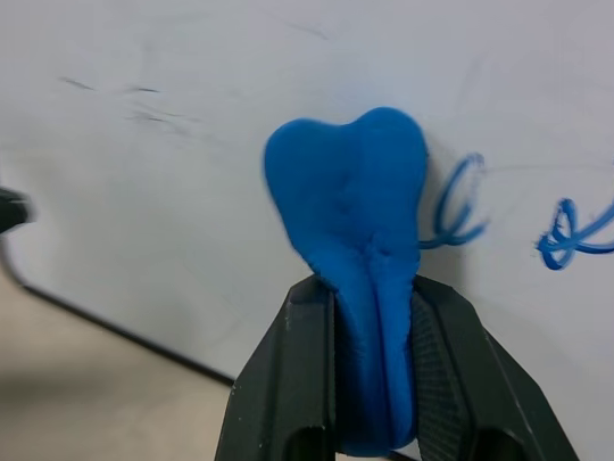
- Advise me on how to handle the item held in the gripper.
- Grip it gently but steadily, since it looks soft and could bend or slip.
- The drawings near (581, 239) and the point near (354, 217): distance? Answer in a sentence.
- The drawings near (581, 239) and the point near (354, 217) sit about 0.051 metres from each other.
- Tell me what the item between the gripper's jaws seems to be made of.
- Soft fabric or a similar flexible material
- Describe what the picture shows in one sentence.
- A dark gripper holds a soft-looking blue object in front of a whitish surface with blue looping marks and a few faint smudges.
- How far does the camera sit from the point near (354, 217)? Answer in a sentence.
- Measured from the camera, the point near (354, 217) is 0.088 metres away.
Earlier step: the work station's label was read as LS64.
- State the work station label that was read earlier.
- LS64
